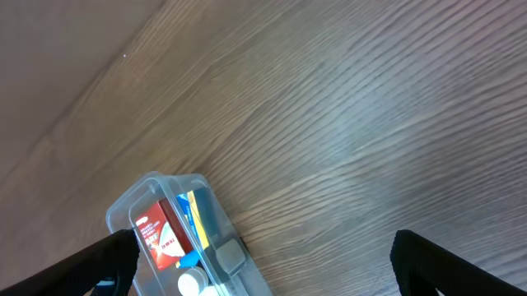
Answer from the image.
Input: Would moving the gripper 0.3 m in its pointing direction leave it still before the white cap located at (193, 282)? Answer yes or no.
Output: No
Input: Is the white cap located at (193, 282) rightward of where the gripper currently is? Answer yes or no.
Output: No
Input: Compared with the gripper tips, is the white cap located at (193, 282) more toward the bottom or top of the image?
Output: Bottom
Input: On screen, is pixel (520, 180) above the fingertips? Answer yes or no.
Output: Yes
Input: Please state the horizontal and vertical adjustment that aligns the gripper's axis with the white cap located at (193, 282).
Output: 0.079 m to the left, 0.198 m down
